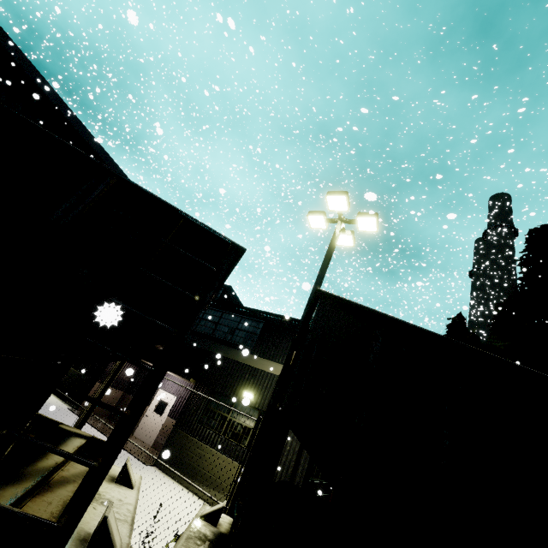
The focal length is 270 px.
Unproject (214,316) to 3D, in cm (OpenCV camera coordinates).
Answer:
(-329, 234, 1516)

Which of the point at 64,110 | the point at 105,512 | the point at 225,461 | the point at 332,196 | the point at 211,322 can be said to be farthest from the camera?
the point at 64,110

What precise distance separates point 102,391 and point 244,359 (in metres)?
8.68

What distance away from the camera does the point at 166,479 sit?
10.5m

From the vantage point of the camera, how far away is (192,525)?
11.6ft

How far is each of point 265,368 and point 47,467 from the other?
10005mm

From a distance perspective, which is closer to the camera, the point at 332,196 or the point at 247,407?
the point at 332,196

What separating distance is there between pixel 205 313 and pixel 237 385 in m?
4.80

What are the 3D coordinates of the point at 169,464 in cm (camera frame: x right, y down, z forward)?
(-423, 774, 1113)

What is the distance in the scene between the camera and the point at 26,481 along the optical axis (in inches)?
90.4

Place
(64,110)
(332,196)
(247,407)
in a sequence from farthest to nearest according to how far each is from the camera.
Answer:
(64,110) → (247,407) → (332,196)

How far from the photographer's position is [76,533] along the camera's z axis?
7.79 ft

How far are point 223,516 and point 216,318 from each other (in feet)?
36.4

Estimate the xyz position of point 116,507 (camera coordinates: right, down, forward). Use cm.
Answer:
(-178, 264, 310)

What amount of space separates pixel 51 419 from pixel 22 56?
2334 centimetres

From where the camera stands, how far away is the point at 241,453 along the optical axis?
10531mm

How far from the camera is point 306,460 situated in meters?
9.73

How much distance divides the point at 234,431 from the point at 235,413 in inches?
27.7

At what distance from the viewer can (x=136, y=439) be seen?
46.0ft

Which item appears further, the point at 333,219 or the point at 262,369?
the point at 262,369

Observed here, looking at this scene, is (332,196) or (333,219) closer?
(332,196)

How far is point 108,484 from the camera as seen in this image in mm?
3562

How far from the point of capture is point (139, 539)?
5.98 m
